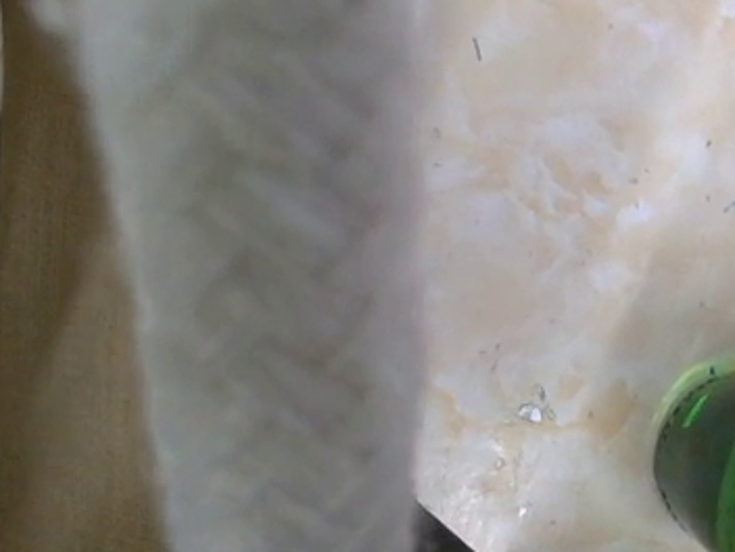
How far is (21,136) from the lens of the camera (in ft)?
0.836

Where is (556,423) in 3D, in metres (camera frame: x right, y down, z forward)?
(0.062, 0.049, 0.267)

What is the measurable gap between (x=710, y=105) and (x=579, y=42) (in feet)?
0.161

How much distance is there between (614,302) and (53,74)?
0.634 ft

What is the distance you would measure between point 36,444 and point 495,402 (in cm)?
14.6

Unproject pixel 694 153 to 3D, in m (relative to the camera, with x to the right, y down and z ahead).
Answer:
(0.108, -0.040, 0.276)

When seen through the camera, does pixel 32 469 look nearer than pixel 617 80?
Yes

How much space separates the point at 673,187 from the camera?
10.81 inches

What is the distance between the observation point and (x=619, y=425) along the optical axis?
0.269 meters

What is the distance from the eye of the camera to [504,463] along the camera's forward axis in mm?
265

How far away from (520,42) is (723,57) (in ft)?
0.226

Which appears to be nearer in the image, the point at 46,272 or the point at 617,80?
the point at 46,272

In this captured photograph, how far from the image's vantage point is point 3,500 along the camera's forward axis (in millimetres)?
247

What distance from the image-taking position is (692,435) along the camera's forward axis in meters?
0.247

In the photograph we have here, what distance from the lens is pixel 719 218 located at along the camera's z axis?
27.5 centimetres

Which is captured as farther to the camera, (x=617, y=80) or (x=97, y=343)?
(x=617, y=80)

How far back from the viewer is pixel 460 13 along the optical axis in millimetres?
271

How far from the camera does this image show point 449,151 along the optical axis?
26.9 centimetres

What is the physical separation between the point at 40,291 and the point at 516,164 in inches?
6.16

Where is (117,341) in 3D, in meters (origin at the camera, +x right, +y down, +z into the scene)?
(-0.078, 0.021, 0.252)
